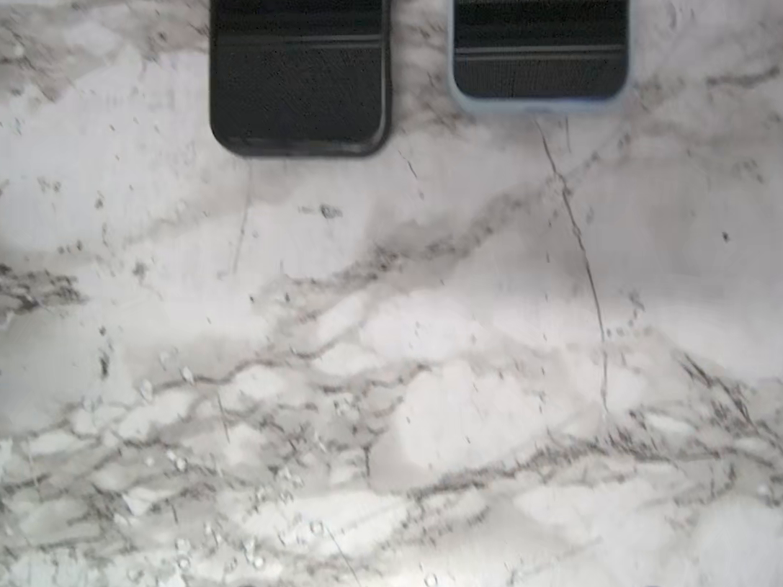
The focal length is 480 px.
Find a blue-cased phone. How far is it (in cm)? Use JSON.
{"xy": [541, 19], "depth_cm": 19.1}
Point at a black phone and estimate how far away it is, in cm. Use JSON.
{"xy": [300, 40], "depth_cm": 19.4}
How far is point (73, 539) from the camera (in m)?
0.21
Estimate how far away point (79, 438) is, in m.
0.21
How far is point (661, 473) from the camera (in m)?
0.21
